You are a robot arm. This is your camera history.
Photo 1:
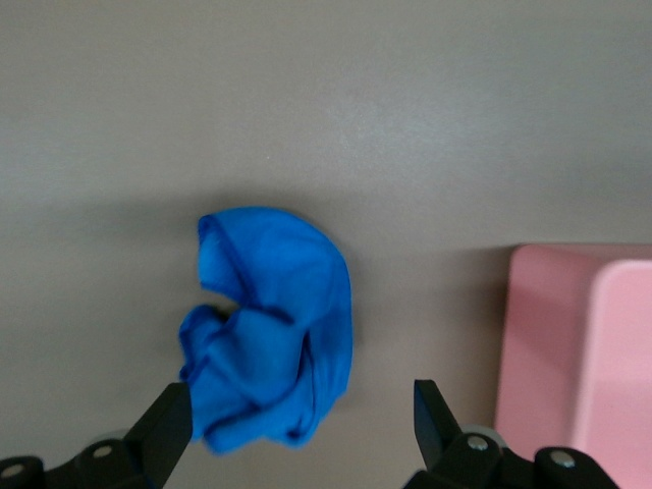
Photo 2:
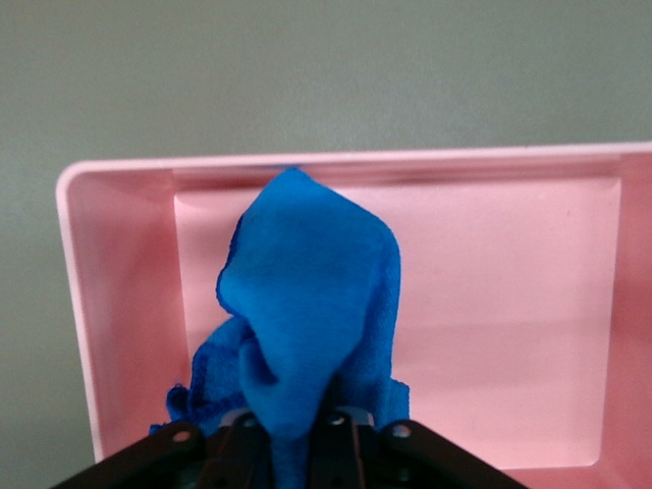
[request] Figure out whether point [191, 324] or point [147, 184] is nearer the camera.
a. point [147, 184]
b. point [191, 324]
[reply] a. point [147, 184]
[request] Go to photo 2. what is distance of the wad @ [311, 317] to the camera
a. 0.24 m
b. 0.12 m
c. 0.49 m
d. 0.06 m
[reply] b. 0.12 m
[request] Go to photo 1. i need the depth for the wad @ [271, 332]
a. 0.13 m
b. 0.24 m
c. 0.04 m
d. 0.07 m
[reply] b. 0.24 m
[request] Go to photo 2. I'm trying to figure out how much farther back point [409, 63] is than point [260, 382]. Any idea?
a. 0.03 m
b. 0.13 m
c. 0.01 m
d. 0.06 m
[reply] b. 0.13 m
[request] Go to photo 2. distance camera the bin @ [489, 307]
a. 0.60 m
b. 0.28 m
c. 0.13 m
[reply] b. 0.28 m
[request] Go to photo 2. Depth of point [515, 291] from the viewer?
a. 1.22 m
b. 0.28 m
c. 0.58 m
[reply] b. 0.28 m
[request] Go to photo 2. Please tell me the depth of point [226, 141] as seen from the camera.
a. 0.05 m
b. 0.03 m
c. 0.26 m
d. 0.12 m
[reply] c. 0.26 m
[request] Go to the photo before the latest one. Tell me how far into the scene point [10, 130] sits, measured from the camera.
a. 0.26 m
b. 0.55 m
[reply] a. 0.26 m
